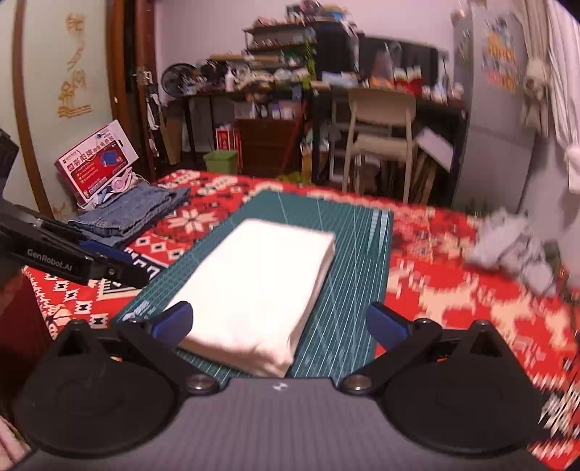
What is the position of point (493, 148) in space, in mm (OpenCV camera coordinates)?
(1284, -535, 1160)

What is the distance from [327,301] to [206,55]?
2.552 m

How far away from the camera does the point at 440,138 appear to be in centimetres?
136.9

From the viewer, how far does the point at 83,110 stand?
124.2cm

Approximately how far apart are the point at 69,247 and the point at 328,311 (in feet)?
0.887

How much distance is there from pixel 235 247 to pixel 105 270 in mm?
184

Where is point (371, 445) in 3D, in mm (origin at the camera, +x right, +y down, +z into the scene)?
(17, 38, 36)

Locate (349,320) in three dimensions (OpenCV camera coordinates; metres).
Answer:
(0.081, 0.094, 0.292)

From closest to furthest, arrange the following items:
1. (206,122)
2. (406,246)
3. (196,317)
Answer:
(196,317) < (406,246) < (206,122)

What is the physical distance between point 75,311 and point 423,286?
49.0cm

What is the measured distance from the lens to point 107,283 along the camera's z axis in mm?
346

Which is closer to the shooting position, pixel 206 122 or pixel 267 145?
pixel 267 145

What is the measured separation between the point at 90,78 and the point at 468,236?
6.759 ft

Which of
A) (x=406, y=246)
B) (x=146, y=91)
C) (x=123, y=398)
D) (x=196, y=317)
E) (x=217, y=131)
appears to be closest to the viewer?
(x=123, y=398)

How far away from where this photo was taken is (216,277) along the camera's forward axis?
29.7 centimetres

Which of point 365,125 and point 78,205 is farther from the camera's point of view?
point 365,125

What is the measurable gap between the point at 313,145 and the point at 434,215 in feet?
4.244

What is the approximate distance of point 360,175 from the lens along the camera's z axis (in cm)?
173.7

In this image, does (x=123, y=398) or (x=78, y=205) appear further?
(x=78, y=205)

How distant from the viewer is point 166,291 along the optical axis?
335mm

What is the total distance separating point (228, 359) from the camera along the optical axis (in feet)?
0.749

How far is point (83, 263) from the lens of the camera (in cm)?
15.4

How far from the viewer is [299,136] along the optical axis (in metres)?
1.819
